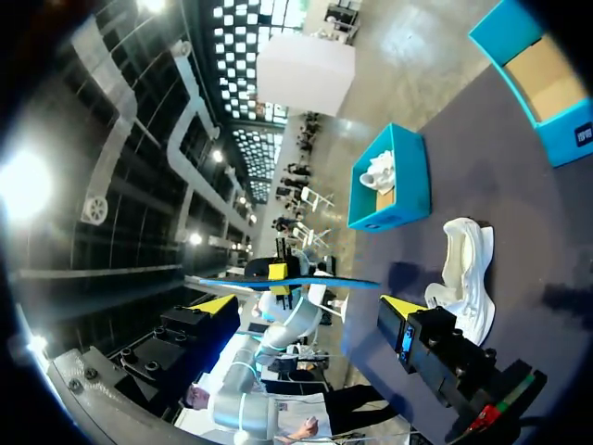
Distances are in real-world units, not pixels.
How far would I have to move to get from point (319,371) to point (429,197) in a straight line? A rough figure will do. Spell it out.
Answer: Three hundred ninety-one centimetres.
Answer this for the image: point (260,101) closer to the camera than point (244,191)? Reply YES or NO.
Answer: YES.
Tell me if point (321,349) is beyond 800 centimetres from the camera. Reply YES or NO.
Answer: NO.
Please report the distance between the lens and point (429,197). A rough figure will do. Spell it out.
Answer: Fifty-one centimetres.
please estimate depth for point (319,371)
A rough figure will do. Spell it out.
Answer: Three hundred ten centimetres.
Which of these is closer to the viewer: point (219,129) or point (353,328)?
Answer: Point (353,328).
